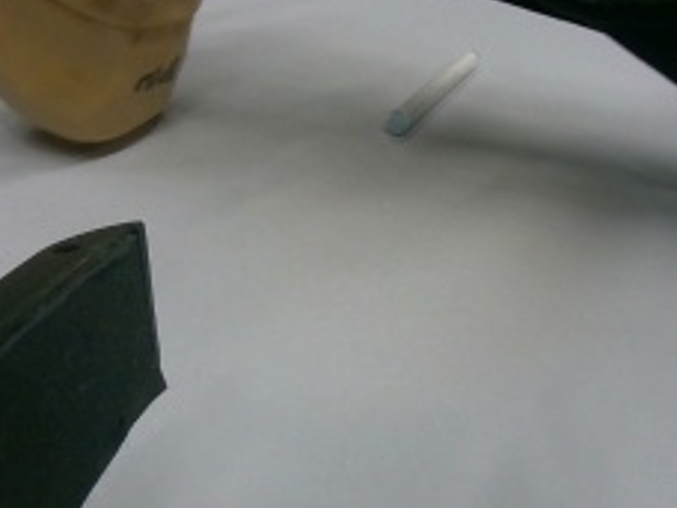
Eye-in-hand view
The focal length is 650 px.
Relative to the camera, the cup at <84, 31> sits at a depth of 25 centimetres.
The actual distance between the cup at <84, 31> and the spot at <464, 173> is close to 18 centimetres.
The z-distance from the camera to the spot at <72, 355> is 8 centimetres.
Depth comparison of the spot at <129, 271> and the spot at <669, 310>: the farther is the spot at <669, 310>.
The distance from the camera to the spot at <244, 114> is 35 centimetres.
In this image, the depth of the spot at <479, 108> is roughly 40 centimetres.
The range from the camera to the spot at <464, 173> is 33 centimetres.
